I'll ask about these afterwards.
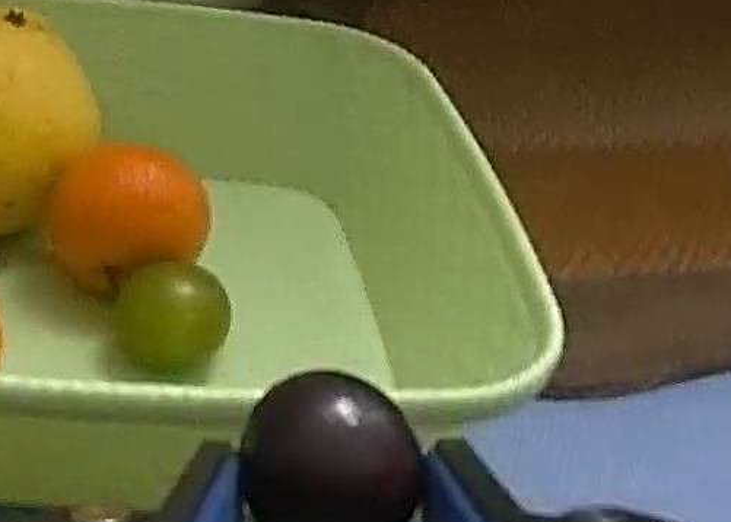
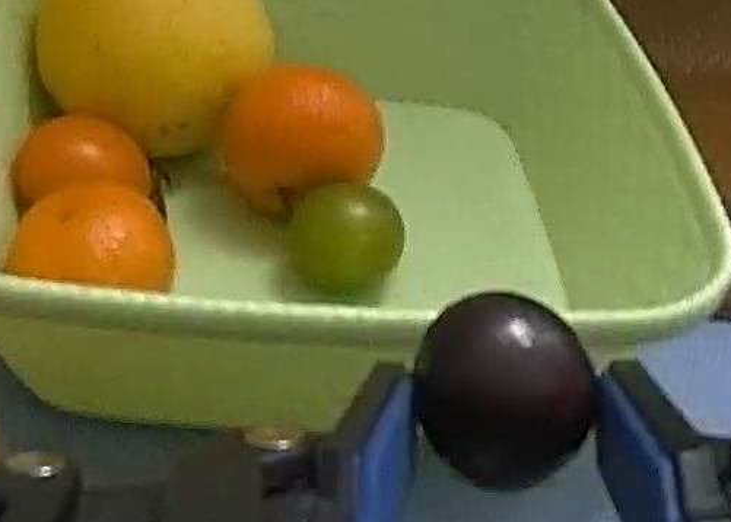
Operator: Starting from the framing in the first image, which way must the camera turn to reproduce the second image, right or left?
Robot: Left.
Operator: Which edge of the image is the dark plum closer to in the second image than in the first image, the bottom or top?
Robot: Top.
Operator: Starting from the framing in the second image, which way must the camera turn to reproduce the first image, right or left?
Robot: Right.
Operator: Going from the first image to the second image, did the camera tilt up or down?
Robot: Down.
